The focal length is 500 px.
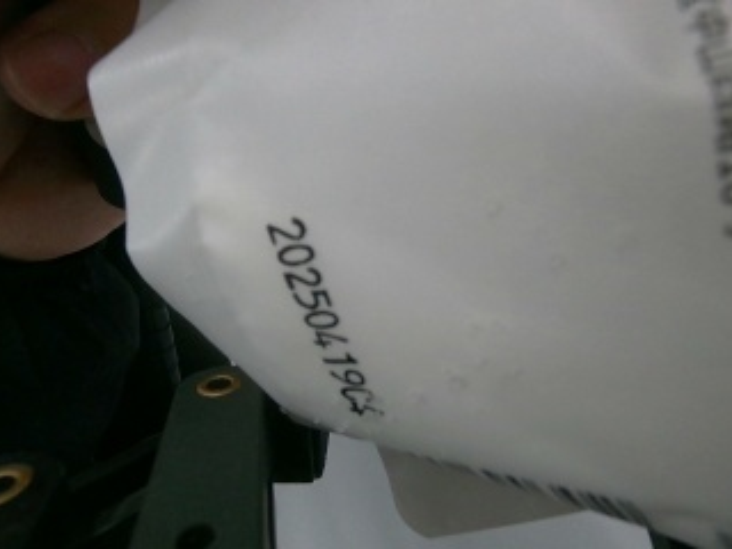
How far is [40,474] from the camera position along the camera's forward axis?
7.0 centimetres

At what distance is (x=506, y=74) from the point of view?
42mm

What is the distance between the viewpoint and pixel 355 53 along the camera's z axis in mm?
47

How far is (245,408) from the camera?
82 millimetres

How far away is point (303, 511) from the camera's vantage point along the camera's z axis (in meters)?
0.217

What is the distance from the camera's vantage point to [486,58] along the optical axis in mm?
43

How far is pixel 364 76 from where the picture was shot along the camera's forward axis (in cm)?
4.7
